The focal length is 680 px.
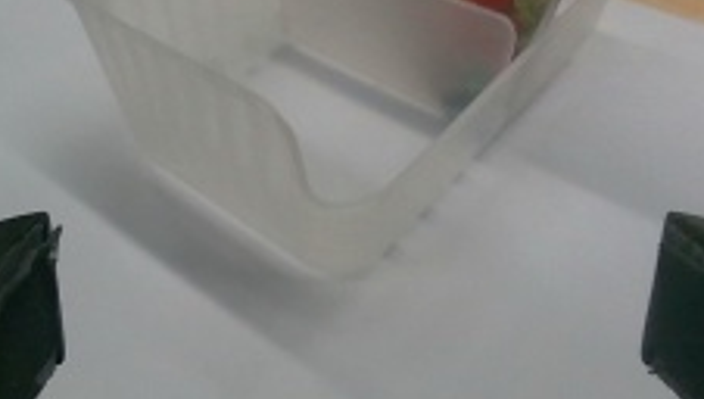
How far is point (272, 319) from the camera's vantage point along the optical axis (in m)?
0.25

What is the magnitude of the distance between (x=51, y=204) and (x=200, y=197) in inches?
2.65

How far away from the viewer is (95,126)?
322mm

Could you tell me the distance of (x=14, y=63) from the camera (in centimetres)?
35.4

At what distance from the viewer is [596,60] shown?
0.35 meters

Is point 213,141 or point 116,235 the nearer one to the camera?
point 213,141

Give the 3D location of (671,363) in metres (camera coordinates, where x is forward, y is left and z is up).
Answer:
(0.092, -0.041, -0.021)

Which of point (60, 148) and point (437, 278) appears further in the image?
point (60, 148)

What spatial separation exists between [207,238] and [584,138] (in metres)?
0.17

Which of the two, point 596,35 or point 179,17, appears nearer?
point 179,17

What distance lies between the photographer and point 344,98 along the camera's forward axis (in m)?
0.33

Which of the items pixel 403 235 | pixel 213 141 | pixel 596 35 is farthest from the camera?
pixel 596 35

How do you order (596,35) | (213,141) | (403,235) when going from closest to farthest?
(213,141)
(403,235)
(596,35)

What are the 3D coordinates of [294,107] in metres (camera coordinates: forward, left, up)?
(0.327, 0.029, 0.044)

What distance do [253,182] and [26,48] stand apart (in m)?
0.21

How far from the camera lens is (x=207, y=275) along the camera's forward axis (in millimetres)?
265

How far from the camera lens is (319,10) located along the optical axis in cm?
32.8

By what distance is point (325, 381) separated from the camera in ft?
0.78

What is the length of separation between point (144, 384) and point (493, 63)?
0.18m

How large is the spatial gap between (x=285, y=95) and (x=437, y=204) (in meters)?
0.10

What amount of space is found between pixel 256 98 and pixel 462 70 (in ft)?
0.41

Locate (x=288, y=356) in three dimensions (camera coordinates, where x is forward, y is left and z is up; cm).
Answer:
(24.2, 2.3, -5.7)

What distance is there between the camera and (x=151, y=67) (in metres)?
0.23
